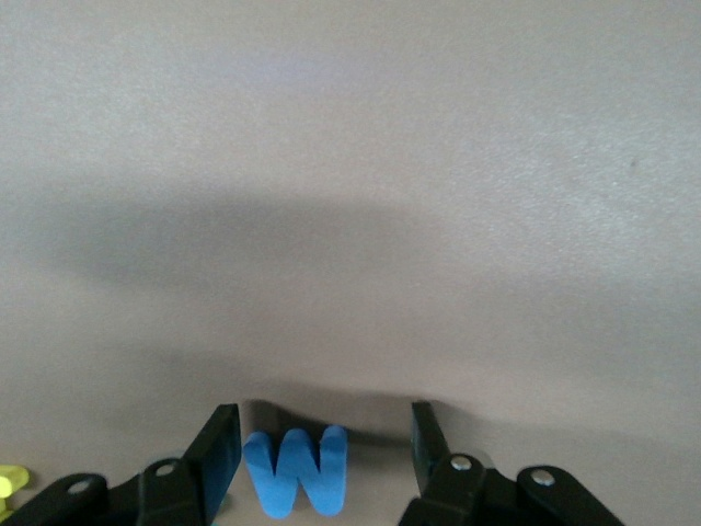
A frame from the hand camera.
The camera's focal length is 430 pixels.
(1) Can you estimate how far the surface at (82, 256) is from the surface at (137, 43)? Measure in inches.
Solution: 3.2
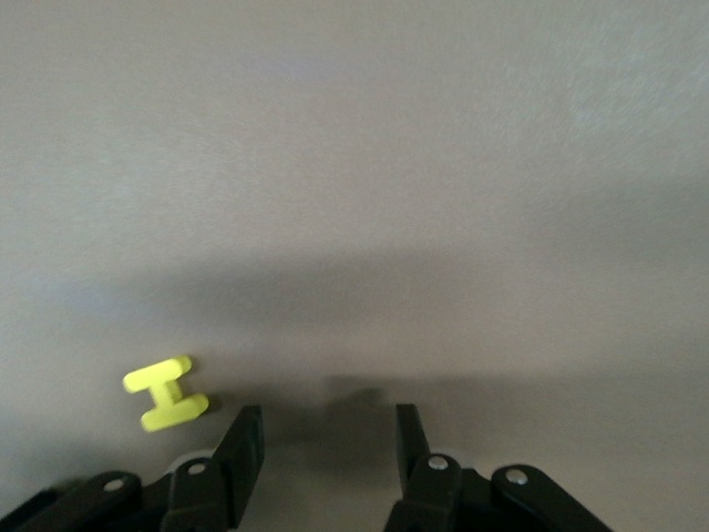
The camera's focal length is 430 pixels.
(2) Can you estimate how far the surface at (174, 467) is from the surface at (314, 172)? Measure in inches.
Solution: 6.1
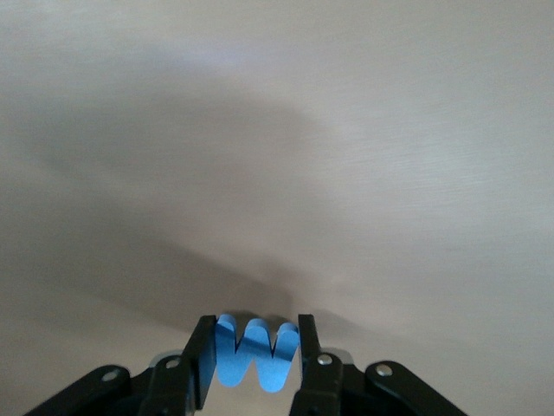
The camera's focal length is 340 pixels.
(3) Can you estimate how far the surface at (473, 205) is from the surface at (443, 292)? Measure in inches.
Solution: 1.8
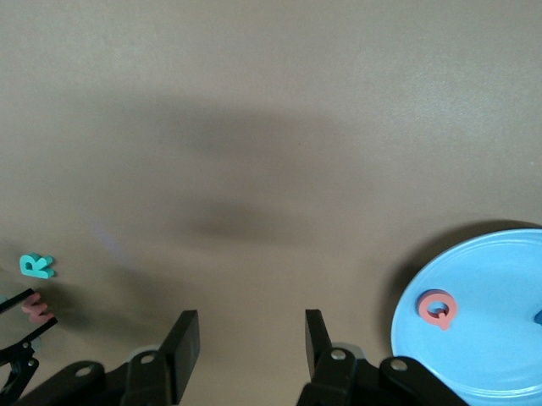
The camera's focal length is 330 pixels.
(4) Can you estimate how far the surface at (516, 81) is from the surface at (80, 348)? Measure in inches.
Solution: 20.2
